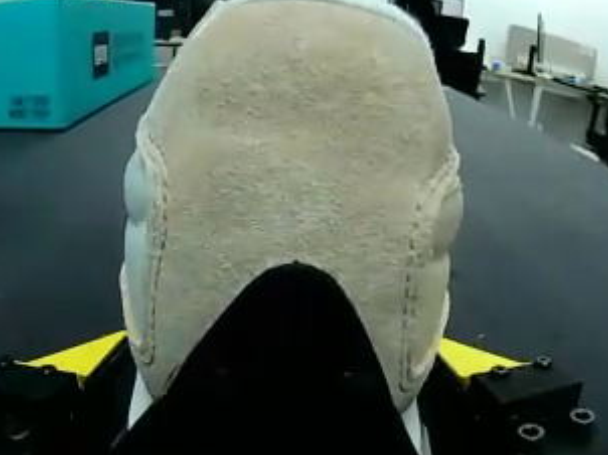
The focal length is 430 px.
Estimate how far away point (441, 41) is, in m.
1.78
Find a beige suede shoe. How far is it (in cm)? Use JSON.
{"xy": [292, 190], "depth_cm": 6.9}
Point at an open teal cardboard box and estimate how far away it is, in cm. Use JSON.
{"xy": [19, 61], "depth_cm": 36.5}
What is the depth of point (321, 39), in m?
0.07
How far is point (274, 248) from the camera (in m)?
0.07
